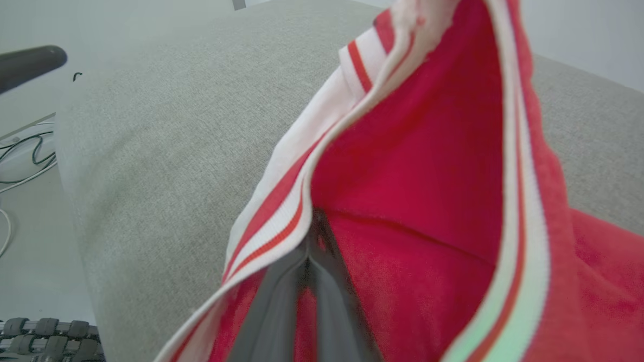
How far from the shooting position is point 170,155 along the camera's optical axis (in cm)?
19.4

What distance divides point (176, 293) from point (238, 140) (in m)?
0.113

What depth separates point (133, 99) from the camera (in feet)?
0.825

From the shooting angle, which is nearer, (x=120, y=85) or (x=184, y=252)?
(x=184, y=252)

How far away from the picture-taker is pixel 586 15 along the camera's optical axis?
398 mm

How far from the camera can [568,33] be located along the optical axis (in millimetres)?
428

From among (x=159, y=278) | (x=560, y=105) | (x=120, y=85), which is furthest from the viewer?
(x=120, y=85)

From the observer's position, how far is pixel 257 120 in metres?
0.213

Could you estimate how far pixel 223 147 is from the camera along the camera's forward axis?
0.196m

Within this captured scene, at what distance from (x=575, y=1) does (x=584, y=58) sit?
0.308ft

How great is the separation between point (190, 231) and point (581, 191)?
0.225 metres

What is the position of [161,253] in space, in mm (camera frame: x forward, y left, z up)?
(145, 90, -41)

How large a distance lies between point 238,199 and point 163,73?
21.0cm

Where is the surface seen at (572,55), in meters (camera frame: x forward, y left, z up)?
(0.440, -0.426, 0.213)

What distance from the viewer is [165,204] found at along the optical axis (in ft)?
0.546

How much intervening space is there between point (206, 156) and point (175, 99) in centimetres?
9.7

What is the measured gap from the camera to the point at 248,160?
0.606ft

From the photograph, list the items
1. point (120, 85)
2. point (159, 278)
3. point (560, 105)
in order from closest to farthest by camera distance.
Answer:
point (159, 278), point (560, 105), point (120, 85)

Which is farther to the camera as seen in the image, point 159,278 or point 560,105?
point 560,105

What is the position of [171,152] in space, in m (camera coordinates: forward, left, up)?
(0.197, 0.115, 0.022)

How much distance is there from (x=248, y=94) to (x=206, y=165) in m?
0.087

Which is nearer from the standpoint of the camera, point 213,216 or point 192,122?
point 213,216

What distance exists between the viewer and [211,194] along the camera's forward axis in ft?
0.552
